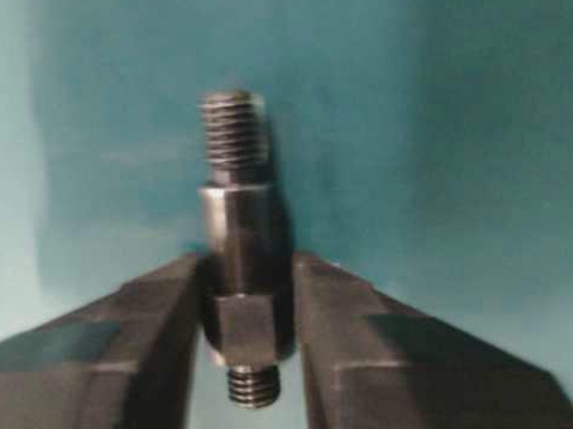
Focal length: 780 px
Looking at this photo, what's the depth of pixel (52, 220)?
Around 150 mm.
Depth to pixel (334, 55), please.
Around 146 mm.
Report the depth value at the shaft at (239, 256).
Around 158 mm.
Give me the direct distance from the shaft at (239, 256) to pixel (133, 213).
Around 23 mm.
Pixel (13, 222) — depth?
Around 150 mm.
